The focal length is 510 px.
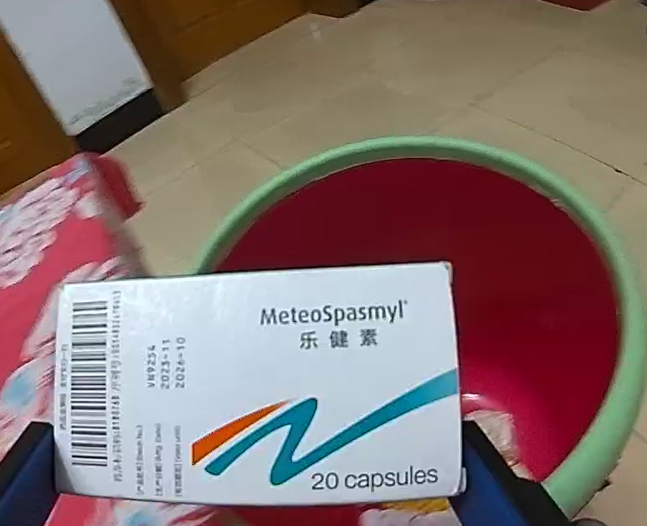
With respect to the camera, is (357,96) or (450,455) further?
(357,96)

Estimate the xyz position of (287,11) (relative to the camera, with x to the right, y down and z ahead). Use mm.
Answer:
(-135, -1166, 2164)

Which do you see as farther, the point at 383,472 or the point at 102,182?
the point at 102,182

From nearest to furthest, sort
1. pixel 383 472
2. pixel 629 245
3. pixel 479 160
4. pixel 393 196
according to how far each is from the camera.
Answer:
1. pixel 383 472
2. pixel 479 160
3. pixel 393 196
4. pixel 629 245

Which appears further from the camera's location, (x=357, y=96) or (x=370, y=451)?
(x=357, y=96)

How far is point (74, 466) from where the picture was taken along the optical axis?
0.090m

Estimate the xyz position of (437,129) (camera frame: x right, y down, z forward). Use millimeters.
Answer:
(301, -343, 1270)

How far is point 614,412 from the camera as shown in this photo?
15.3 centimetres

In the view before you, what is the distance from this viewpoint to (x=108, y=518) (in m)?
0.166

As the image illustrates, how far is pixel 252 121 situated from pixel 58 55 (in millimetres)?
728

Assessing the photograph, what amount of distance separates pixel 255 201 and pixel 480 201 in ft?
0.445

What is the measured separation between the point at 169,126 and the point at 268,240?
1590 mm

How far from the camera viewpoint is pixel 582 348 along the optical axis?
26.3 centimetres

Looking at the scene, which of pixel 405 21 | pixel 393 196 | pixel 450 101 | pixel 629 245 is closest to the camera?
pixel 393 196

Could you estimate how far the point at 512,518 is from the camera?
0.077m

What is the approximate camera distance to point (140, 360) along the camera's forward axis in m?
0.097

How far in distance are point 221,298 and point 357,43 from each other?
1.889 metres

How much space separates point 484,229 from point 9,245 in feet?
1.133

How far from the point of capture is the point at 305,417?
0.309 ft

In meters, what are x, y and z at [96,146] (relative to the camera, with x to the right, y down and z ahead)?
(-0.824, -0.441, 1.715)

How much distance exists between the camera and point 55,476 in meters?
0.089

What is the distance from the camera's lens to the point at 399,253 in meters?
0.348

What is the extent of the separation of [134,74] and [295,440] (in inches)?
73.70
